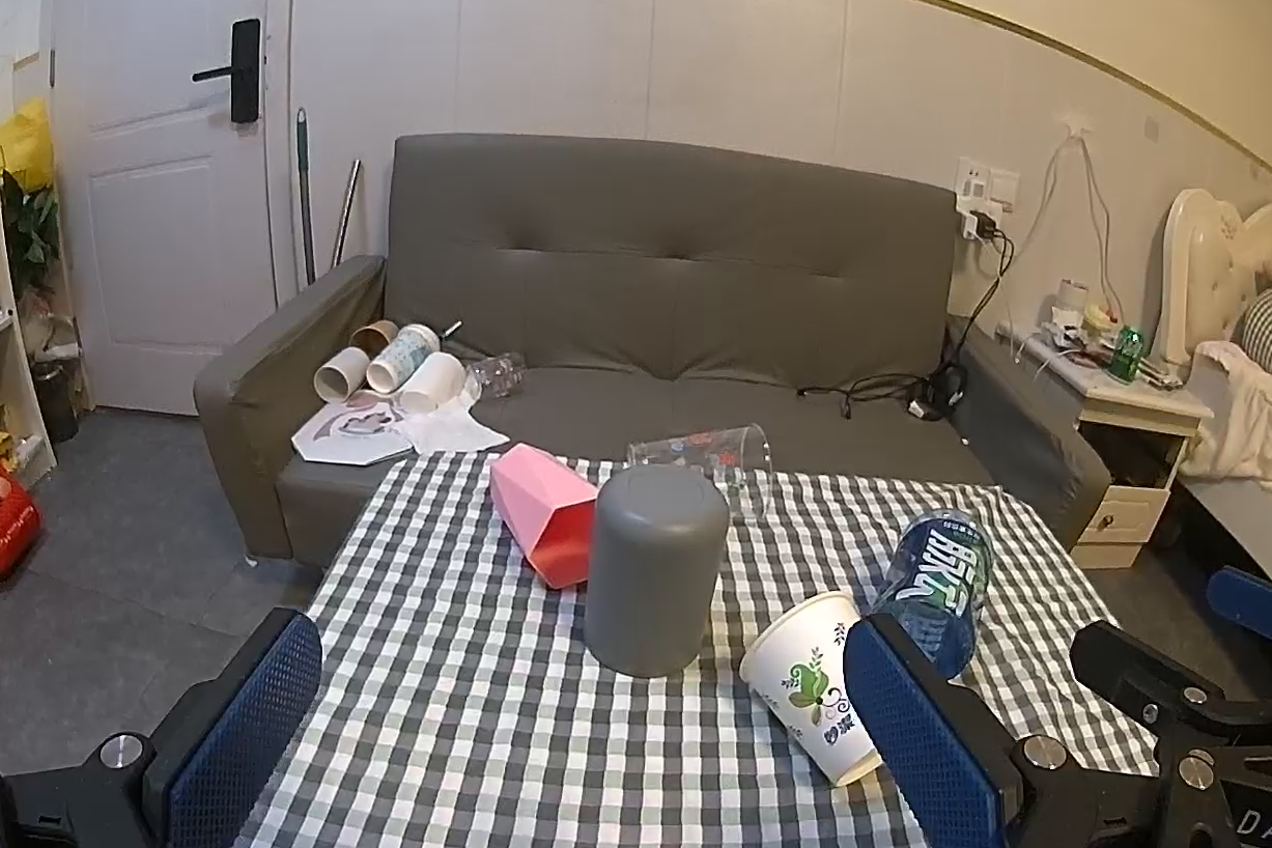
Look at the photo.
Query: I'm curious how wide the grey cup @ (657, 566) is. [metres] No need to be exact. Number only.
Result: 0.06
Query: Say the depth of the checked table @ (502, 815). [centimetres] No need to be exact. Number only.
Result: 25
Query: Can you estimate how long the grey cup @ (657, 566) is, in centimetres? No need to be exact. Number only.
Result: 12
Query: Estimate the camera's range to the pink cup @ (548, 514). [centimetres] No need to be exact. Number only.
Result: 37
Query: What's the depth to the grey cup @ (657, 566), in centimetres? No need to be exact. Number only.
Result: 30
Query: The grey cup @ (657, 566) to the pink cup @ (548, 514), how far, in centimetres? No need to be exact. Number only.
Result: 9
